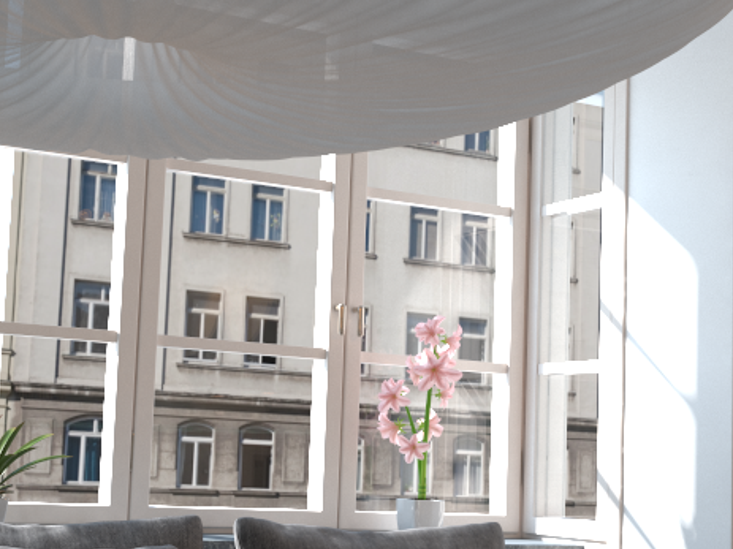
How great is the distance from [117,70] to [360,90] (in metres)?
0.32

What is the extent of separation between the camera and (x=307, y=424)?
53238 millimetres

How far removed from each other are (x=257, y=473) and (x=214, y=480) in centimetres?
164

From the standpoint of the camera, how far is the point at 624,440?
427 centimetres

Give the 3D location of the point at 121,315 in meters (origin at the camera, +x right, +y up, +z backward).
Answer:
(-0.71, -0.12, -4.03)

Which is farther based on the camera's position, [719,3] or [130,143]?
[130,143]

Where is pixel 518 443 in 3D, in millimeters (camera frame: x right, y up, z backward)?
(504, -565, -4681)

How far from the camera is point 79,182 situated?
54394mm

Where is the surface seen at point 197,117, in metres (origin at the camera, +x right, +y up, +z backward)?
(-0.21, 0.20, -1.76)

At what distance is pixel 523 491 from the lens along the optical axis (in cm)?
469

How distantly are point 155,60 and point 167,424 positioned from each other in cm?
5236

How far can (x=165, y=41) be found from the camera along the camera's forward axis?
4.82 ft

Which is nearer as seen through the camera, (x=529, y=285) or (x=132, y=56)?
(x=132, y=56)

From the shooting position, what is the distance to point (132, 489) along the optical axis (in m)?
3.99

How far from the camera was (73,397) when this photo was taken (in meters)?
53.2

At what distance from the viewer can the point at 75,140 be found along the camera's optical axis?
189 centimetres

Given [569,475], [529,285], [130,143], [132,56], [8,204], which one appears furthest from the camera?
[569,475]

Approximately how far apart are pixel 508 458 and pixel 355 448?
23.1 inches

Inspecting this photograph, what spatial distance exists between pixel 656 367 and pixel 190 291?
1987 inches

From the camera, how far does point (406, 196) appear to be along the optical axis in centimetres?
457

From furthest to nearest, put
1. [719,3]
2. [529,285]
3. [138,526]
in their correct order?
[529,285], [138,526], [719,3]

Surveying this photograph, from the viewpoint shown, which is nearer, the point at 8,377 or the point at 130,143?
the point at 130,143

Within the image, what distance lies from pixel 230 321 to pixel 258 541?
5064cm
